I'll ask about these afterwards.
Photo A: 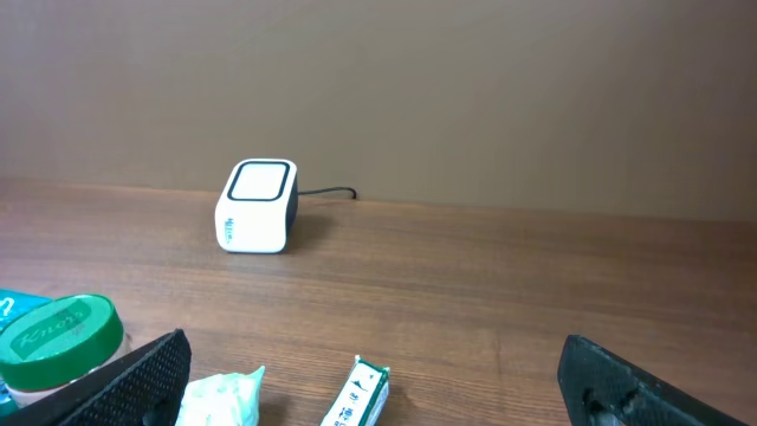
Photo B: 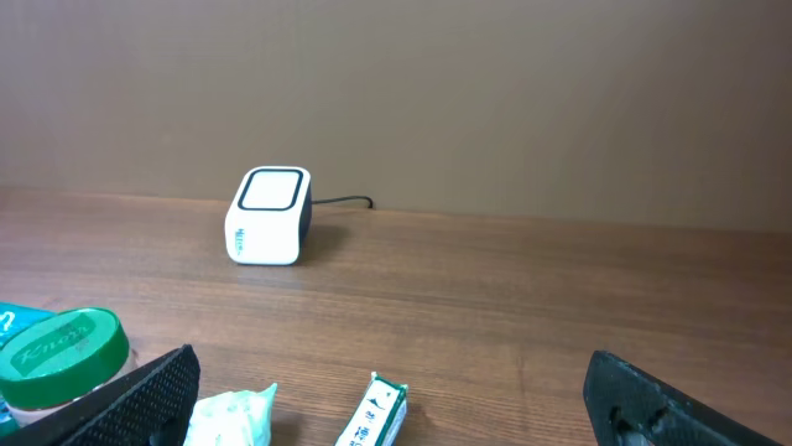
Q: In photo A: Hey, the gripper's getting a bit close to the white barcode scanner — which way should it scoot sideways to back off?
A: Right
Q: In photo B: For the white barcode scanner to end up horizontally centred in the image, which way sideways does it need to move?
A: Right
